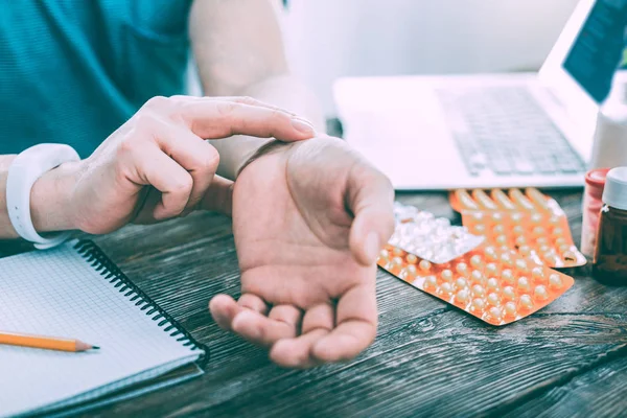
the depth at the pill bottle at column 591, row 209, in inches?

25.7 inches or so.

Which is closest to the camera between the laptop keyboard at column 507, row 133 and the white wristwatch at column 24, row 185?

The nearer one is the white wristwatch.

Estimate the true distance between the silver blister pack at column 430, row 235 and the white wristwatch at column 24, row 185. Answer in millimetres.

Roughly 295 millimetres in a straight line.

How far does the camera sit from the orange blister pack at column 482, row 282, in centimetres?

The orange blister pack at column 482, row 282 sits about 61.0 centimetres away.

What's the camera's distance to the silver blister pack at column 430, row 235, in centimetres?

About 66.4 centimetres.

